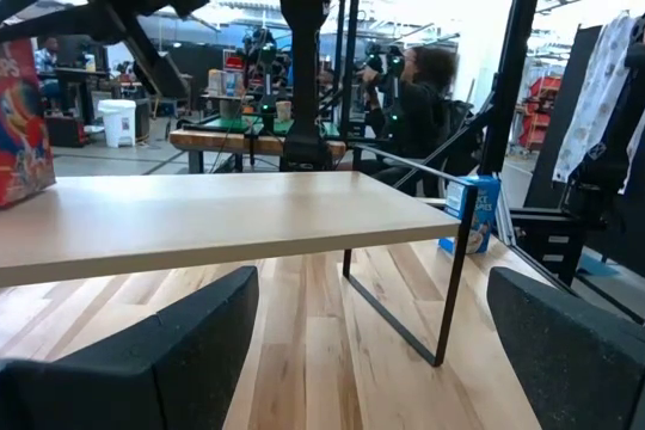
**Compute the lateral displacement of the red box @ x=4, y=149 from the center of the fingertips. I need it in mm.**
256 mm to the left.

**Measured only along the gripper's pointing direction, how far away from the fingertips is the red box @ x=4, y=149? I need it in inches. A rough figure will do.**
7 in.

